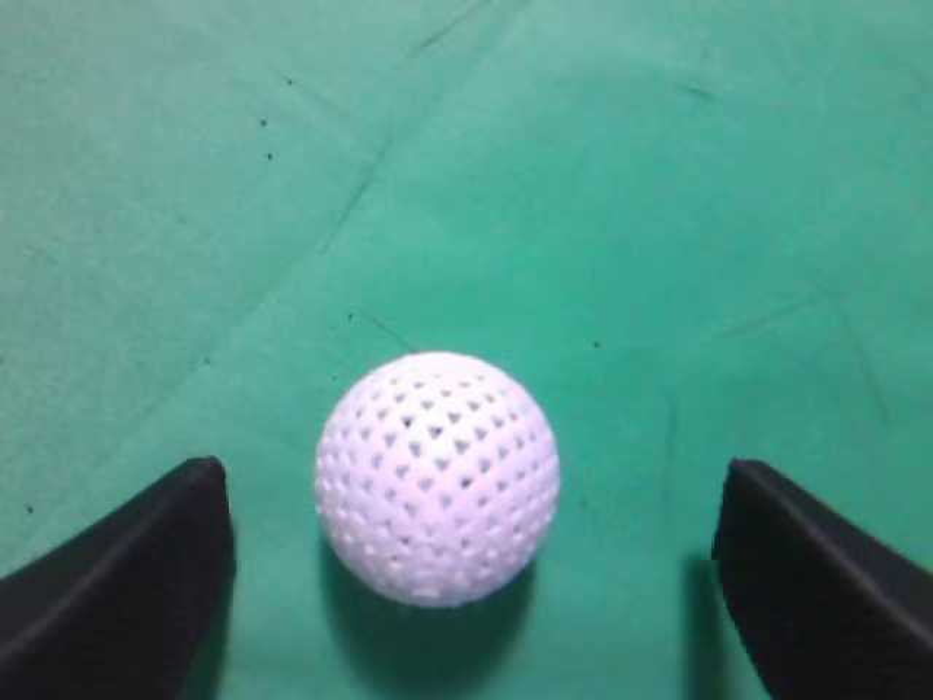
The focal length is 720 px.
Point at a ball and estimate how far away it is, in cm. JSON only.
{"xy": [439, 476], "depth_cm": 10.0}
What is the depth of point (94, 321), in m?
0.137
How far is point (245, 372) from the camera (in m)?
0.139
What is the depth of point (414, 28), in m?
0.151
